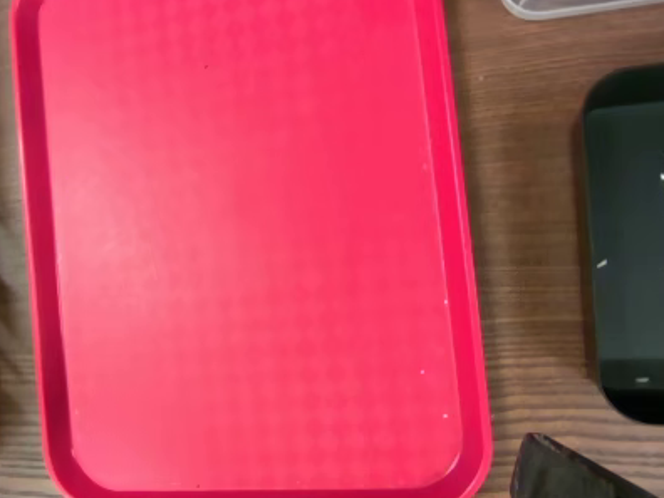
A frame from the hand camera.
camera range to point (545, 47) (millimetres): 353
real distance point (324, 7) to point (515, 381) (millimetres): 267
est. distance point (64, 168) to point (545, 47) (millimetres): 333
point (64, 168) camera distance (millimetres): 381
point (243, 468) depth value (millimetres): 357
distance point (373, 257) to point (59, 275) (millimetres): 228
